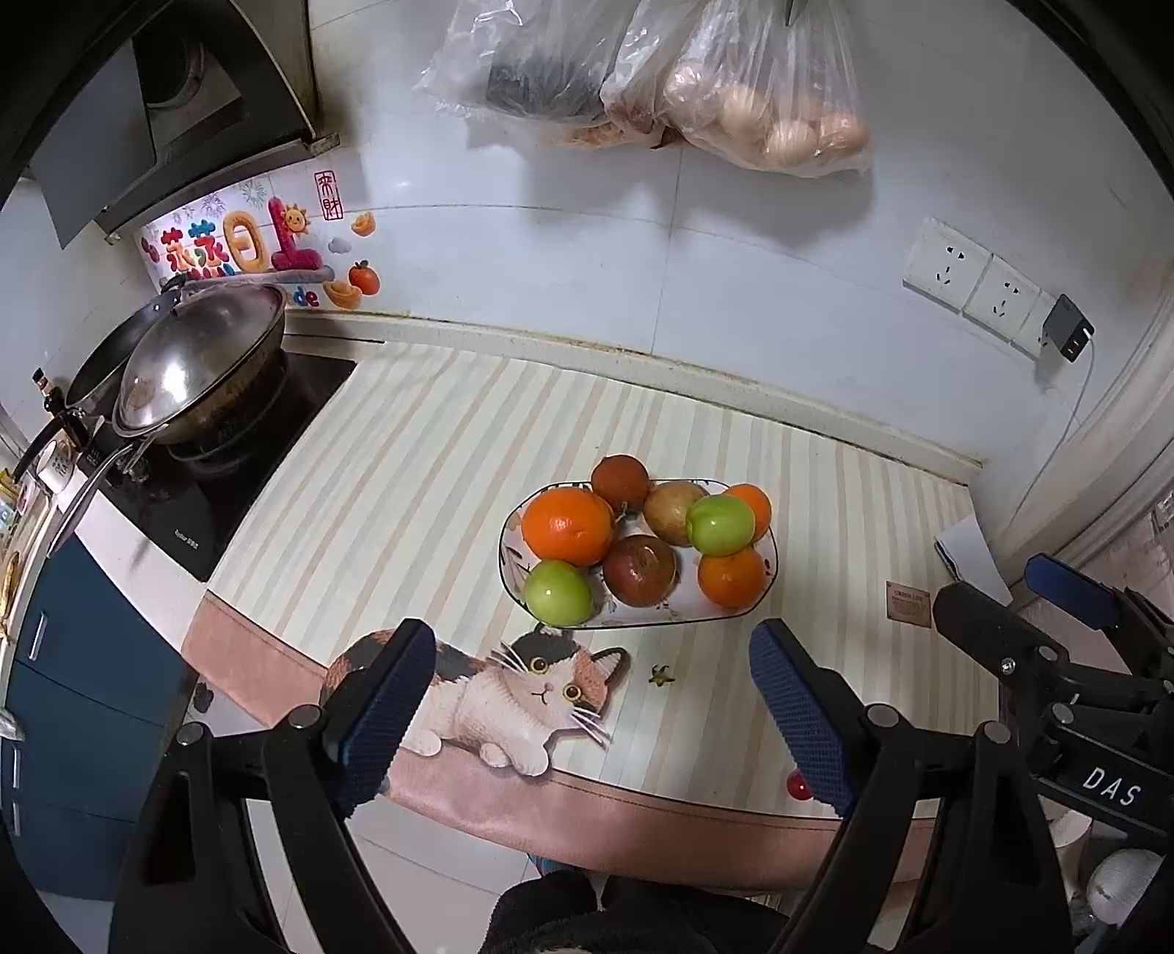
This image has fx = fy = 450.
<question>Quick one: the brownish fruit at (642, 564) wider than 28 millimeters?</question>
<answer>yes</answer>
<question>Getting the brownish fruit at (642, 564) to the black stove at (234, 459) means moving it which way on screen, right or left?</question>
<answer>left</answer>
